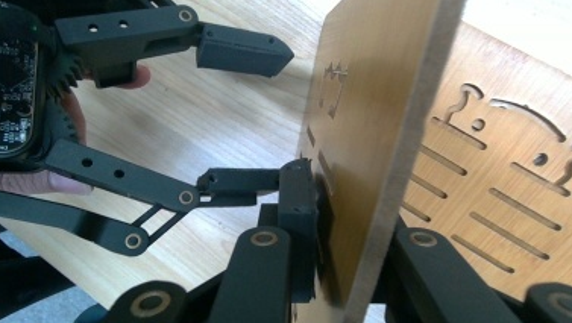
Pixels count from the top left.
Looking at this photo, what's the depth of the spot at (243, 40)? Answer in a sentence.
The distance between the lens and the spot at (243, 40) is 5.6 in.

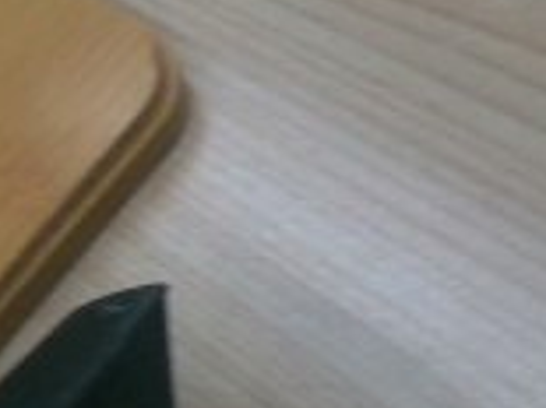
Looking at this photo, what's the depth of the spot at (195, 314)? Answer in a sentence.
The distance between the lens and the spot at (195, 314) is 4.8 in.

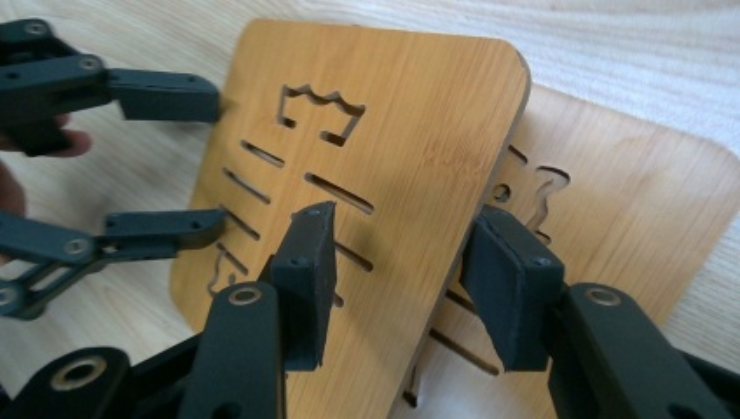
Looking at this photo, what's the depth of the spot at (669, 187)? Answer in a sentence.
The distance between the lens and the spot at (669, 187) is 4.0 in.

